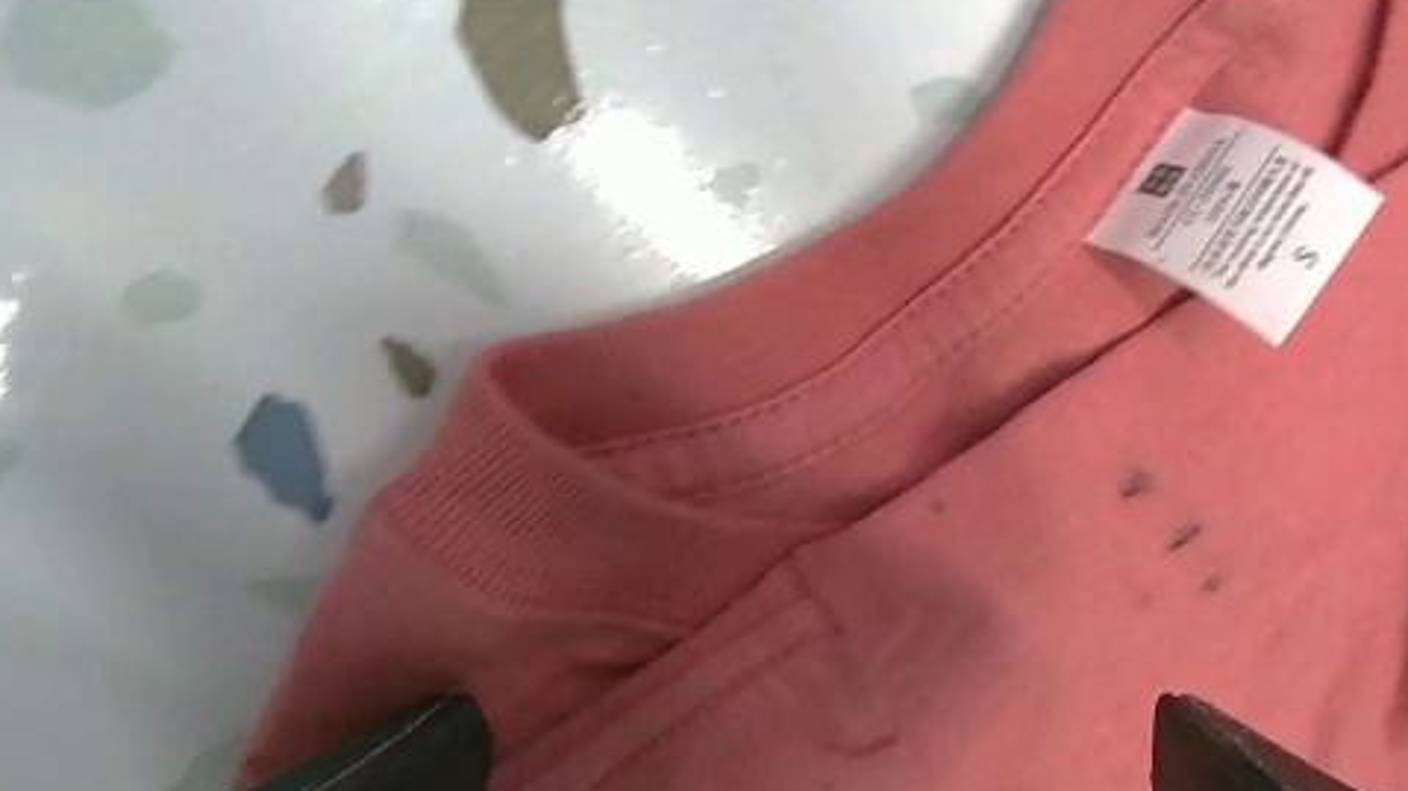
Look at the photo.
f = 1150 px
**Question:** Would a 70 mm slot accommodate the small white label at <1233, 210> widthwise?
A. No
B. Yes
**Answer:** B.

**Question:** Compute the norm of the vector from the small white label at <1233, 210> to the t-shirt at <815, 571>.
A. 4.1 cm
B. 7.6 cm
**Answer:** B.

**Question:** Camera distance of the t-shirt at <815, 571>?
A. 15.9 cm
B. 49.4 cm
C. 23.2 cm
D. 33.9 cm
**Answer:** A.

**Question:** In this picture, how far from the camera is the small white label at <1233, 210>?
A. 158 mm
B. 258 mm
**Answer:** A.

